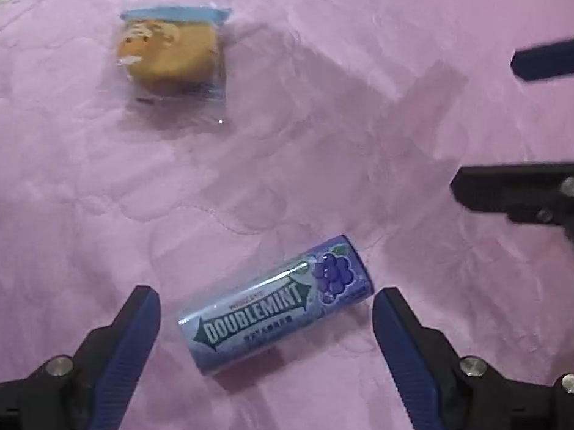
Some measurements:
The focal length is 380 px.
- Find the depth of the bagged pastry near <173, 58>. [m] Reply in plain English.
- 0.175 m or so.
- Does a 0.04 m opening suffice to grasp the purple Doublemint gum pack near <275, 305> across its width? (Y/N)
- Y
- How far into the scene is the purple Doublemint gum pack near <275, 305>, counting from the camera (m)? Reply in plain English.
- Roughly 0.137 m from the viewpoint.
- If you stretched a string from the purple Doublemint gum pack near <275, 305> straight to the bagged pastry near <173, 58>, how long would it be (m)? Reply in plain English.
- roughly 0.126 m
